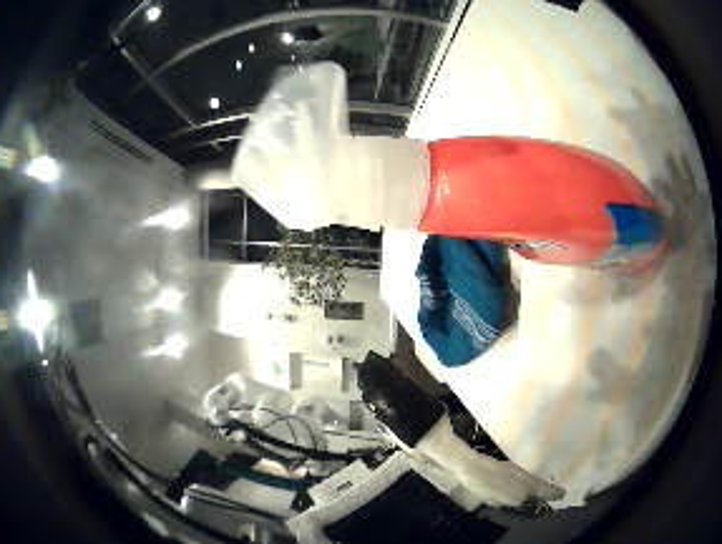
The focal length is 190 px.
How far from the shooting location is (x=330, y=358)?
13.616 feet

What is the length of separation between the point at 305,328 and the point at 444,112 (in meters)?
4.019

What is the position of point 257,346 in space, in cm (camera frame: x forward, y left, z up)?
(376.6, 223.4, -164.6)

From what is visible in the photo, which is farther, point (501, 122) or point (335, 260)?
point (335, 260)

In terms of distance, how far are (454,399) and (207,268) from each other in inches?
193.26

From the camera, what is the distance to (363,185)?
53mm

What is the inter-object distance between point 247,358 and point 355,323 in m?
2.594

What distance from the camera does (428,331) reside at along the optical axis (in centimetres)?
41.1

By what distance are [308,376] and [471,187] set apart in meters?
4.872

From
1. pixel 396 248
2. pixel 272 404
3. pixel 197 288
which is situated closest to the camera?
pixel 272 404

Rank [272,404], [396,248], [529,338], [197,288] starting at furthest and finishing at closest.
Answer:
[197,288] > [396,248] > [272,404] > [529,338]

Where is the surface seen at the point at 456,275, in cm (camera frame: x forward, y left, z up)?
(30.2, -16.0, -0.8)

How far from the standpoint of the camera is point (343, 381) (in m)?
4.133

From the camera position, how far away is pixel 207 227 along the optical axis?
11.475 feet

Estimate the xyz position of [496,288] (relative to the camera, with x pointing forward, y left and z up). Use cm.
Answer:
(22.8, -18.5, -2.6)

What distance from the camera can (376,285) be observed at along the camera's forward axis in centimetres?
393.9

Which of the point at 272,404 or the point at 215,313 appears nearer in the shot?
the point at 272,404

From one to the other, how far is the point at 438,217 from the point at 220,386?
2.593 feet

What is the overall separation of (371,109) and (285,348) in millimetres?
4470

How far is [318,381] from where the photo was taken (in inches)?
160.87

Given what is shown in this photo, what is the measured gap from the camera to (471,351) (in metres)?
0.296

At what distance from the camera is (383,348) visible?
3.964 m

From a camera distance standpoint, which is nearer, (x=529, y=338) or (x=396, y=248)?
(x=529, y=338)
